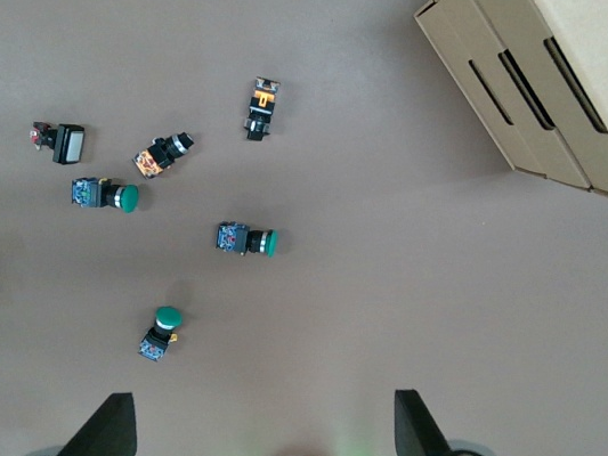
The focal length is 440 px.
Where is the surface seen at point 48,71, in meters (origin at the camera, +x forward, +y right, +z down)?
(0.560, -0.328, -0.202)

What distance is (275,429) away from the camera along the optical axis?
0.71m

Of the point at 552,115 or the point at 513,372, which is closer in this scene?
the point at 552,115

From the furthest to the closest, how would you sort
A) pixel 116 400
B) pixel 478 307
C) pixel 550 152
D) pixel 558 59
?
pixel 478 307, pixel 550 152, pixel 558 59, pixel 116 400

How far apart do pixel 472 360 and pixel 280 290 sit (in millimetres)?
318

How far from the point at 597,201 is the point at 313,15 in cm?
45.8

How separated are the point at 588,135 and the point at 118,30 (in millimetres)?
530

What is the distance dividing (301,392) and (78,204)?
0.43 m

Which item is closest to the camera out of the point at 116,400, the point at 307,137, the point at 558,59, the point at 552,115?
the point at 116,400

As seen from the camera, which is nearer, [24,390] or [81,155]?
[81,155]

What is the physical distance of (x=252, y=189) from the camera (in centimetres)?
60.4

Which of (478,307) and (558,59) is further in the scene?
(478,307)

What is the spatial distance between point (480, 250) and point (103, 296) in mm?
553

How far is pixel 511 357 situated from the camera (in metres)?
0.68

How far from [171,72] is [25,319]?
431 mm

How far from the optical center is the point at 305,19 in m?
0.55

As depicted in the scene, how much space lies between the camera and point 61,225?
61.3cm

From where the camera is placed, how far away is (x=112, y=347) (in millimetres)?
664

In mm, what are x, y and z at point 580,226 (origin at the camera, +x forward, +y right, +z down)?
(622, 387, -2)

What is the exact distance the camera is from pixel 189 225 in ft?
2.02

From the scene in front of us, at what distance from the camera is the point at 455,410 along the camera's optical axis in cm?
70.0

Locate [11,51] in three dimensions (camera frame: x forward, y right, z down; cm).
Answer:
(55.4, -37.2, -22.5)

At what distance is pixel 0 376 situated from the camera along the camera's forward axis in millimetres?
676
